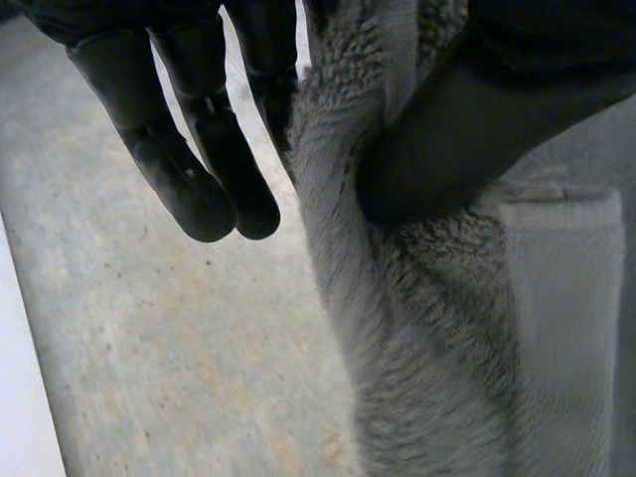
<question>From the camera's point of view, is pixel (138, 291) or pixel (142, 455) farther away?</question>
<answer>pixel (138, 291)</answer>
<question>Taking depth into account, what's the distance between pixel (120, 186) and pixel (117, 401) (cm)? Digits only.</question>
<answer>40.0</answer>
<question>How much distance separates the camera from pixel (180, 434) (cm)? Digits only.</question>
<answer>52.2</answer>
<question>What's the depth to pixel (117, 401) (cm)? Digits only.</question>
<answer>55.7</answer>
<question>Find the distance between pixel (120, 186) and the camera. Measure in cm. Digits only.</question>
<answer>74.9</answer>
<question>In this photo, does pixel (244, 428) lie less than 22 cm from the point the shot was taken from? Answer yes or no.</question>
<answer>no</answer>
